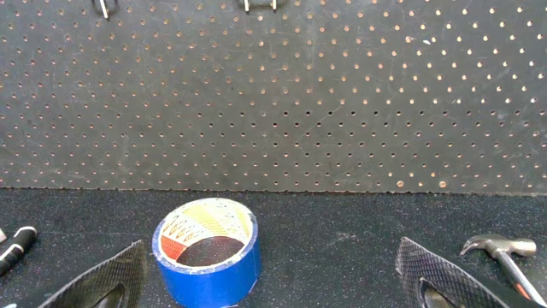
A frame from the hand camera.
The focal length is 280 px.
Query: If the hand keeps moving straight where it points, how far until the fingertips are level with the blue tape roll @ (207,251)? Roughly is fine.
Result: 13 centimeters
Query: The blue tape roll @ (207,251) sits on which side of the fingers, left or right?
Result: left
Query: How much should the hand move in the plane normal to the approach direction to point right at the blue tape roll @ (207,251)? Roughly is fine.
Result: left by 7 centimeters; down by 15 centimeters
